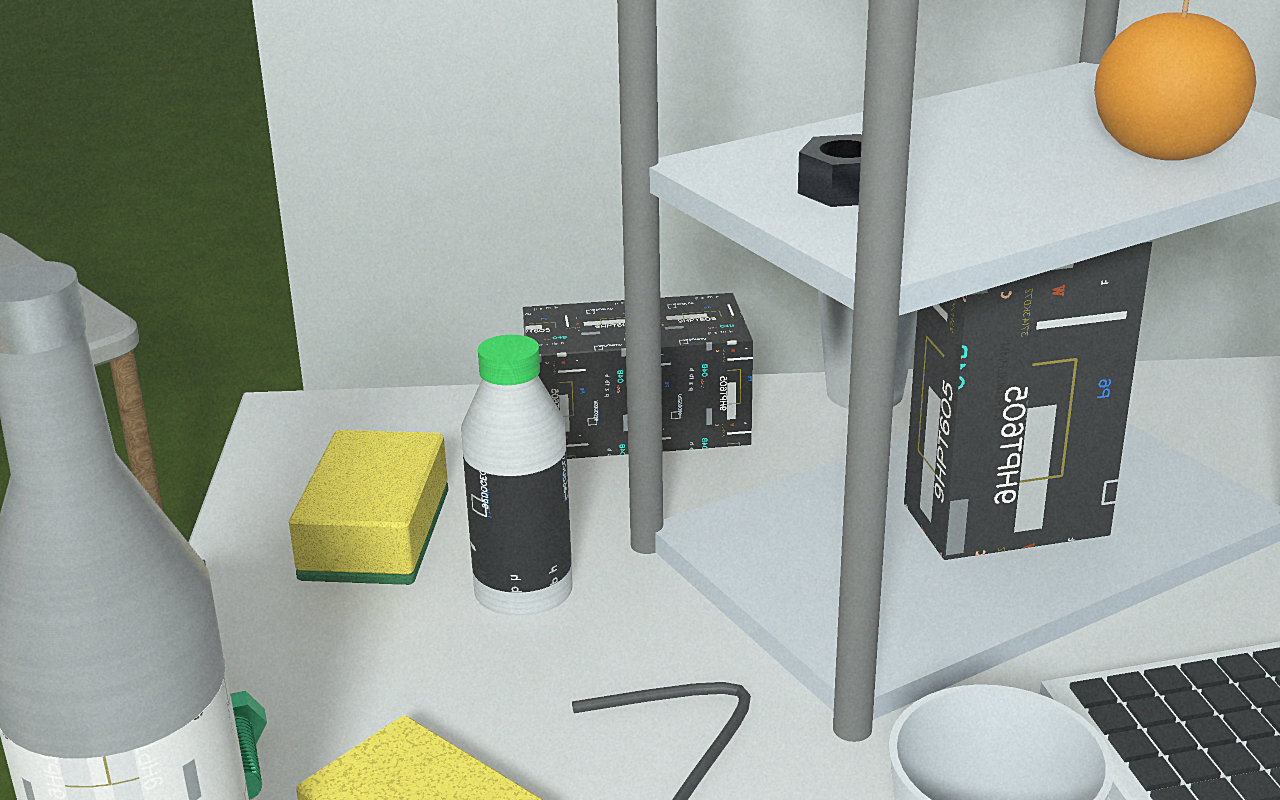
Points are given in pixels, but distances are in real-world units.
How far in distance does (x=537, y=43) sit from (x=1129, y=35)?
1.831ft

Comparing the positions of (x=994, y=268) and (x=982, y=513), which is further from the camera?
(x=982, y=513)

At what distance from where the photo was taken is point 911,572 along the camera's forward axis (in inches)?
33.19

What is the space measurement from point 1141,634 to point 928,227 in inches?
10.02

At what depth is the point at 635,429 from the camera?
2.789ft

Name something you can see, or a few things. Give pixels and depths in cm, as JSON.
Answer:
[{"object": "box", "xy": [689, 372], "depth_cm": 95.9}]

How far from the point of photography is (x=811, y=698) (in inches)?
30.47

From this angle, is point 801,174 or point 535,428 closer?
point 801,174

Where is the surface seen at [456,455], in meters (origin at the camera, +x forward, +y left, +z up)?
(0.984, 0.112, -0.034)

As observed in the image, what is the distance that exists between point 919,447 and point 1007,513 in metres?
0.058

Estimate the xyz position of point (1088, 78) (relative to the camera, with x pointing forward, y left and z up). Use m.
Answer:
(0.893, -0.248, 0.178)

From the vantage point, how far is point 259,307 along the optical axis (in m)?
2.951

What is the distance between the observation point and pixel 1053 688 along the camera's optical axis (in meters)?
0.755

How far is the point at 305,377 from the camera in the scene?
1336mm

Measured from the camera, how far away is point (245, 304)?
2.964 metres

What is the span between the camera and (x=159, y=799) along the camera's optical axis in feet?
1.757

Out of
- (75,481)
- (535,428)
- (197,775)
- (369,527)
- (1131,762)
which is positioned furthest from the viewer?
(369,527)

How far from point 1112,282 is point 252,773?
46.7cm
